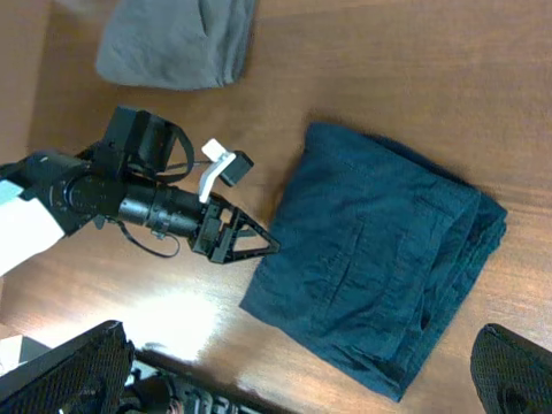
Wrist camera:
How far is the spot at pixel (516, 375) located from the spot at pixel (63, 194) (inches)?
They're about 14.5 inches apart.

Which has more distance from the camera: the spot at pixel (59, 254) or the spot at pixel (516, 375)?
I think the spot at pixel (59, 254).

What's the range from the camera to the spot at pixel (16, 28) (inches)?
Roughly 34.8 inches from the viewpoint.

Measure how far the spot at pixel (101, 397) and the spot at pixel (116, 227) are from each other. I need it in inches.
Looks like 27.8 inches.

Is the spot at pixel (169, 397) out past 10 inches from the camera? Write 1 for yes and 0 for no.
1

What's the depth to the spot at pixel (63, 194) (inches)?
I'd estimate 13.7 inches.

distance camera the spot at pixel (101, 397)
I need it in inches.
3.4 inches, roughly.

